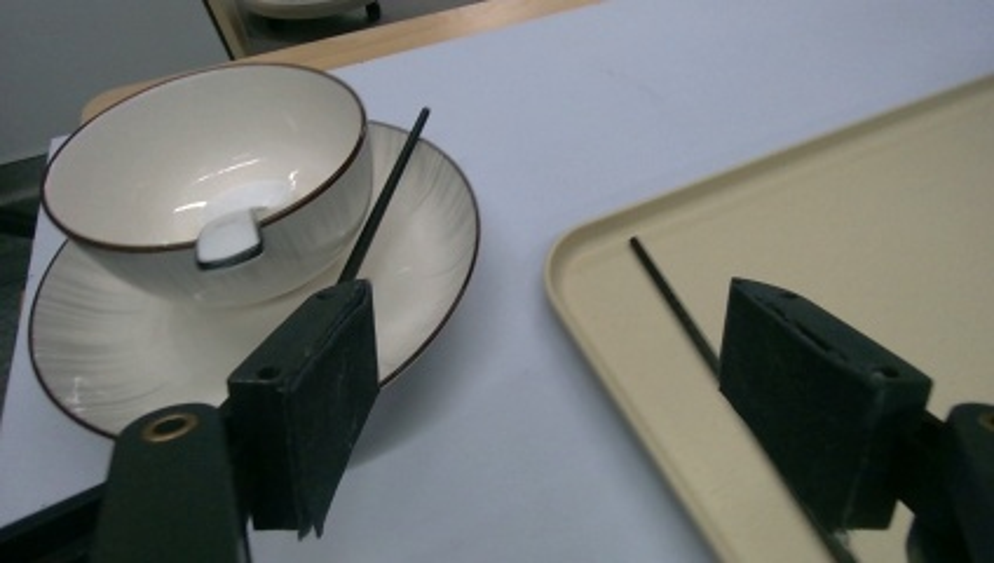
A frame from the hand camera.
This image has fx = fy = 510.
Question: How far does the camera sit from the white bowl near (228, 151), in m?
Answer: roughly 0.235 m

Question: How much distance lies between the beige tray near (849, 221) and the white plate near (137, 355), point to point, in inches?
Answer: roughly 13.1 in

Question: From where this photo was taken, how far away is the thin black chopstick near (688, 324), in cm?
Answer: roughly 21.4 cm

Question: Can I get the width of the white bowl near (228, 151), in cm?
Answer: roughly 11.5 cm

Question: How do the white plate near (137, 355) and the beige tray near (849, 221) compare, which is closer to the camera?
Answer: the white plate

